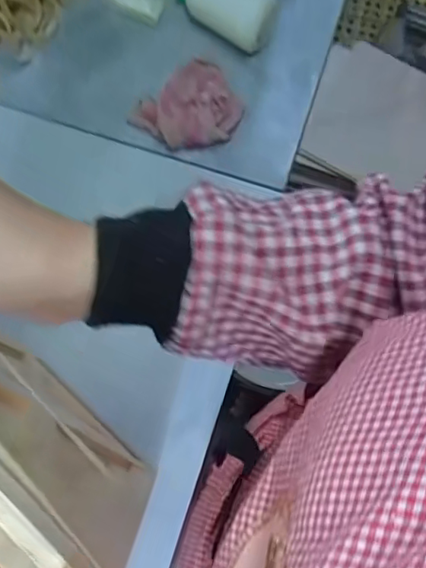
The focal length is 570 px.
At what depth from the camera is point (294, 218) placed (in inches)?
11.02

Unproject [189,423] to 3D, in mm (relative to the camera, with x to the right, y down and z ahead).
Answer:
(-25, 144, 586)

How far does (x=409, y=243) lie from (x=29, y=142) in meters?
0.531

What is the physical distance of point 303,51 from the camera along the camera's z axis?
0.672 m

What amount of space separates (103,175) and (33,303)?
1.537ft

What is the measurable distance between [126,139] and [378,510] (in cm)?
57.0

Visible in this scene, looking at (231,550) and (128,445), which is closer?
(231,550)

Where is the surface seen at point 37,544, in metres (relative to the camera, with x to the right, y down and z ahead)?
(-0.068, 0.102, 0.224)

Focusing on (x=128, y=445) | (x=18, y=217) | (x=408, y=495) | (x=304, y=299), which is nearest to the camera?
(x=408, y=495)

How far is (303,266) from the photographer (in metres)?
0.275

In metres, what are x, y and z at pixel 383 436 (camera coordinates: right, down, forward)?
(0.056, 0.050, 0.185)

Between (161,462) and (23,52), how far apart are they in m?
0.503

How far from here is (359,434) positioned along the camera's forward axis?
19.5 cm

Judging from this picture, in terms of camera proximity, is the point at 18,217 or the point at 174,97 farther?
the point at 174,97

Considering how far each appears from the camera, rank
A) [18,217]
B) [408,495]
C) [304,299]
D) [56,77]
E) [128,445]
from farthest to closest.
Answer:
1. [56,77]
2. [128,445]
3. [304,299]
4. [18,217]
5. [408,495]

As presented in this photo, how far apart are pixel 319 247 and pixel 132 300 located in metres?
0.097

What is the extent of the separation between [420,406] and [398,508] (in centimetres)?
3.4

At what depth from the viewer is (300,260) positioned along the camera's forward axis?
27.2 centimetres

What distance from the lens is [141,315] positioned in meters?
0.290

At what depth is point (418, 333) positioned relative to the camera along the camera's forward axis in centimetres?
21.1

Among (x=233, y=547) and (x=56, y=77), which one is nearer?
(x=233, y=547)

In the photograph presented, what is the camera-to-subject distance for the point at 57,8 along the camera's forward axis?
2.269ft

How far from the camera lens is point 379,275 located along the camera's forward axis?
0.887ft
